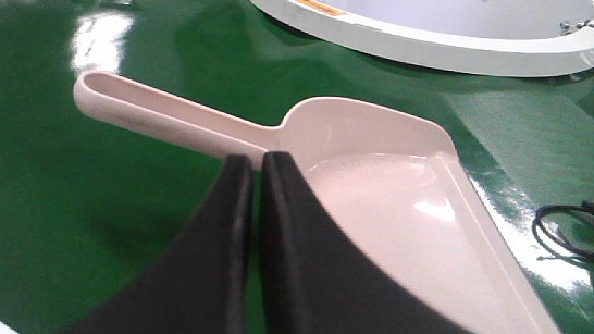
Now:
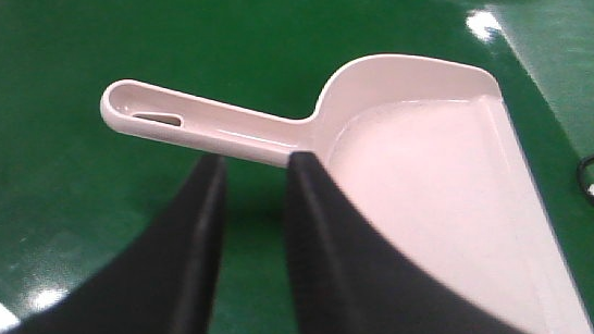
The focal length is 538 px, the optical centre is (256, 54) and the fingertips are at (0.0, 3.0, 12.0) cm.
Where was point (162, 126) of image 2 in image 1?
[134, 110]
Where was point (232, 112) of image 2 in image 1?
[202, 112]
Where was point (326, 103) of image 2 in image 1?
[294, 122]
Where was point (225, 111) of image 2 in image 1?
[196, 110]
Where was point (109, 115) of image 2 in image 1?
[82, 93]
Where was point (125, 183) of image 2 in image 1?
[80, 207]
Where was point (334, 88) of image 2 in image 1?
[300, 112]
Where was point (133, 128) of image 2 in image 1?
[104, 110]
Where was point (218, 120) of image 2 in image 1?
[189, 117]
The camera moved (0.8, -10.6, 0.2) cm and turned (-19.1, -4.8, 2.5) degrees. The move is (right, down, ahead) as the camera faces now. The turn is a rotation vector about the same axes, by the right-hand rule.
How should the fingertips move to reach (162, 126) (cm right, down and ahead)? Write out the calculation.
Same point in image 1: (134, 110)
Lens distortion: small
With the camera's turn undone = (134, 110) rotated by (19.1, 4.8, -2.5) degrees = (178, -67)
Shift in y = -67 - 126 = -193 px
Pixels from centre = -67 - 54 = -121 px
Depth = (focal length * move down - pixels from centre * move ahead) / shift = (538 * (-10.6) - (-121) * 0.2) / (-193) = (-5702.8 - (-24.2)) / (-193) = -5678.6 / (-193) = 29.4 cm
Right of the camera = (x - centre x) * depth / focal length = (162 - 256) * 29.4 / 538 = -5.1 cm
Down from the camera = (y - centre y) * depth / focal length = (126 - 54) * 29.4 / 538 = 3.9 cm
From the fingertips = (right, down, depth) - fingertips = (-5.1, 3.9, 29.4) - (0.0, 3.0, 12.0) = (-5.1, 0.9, 17.4) cm
If I closed now, would that point be between the fingertips? no
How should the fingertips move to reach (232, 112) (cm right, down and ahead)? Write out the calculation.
Same point in image 1: (202, 112)
Lens distortion: small
With the camera's turn undone = (202, 112) rotated by (19.1, 4.8, -2.5) degrees = (246, -68)
Shift in y = -68 - 112 = -180 px
Pixels from centre = -68 - 54 = -122 px
Depth = (focal length * move down - pixels from centre * move ahead) / shift = (538 * (-10.6) - (-122) * 0.2) / (-180) = (-5702.8 - (-24.4)) / (-180) = -5678.4 / (-180) = 31.5 cm
Right of the camera = (x - centre x) * depth / focal length = (232 - 256) * 31.5 / 538 = -1.4 cm
Down from the camera = (y - centre y) * depth / focal length = (112 - 54) * 31.5 / 538 = 3.4 cm
From the fingertips = (right, down, depth) - fingertips = (-1.4, 3.4, 31.5) - (0.0, 3.0, 12.0) = (-1.4, 0.4, 19.5) cm
If I closed now, would that point be between the fingertips? no
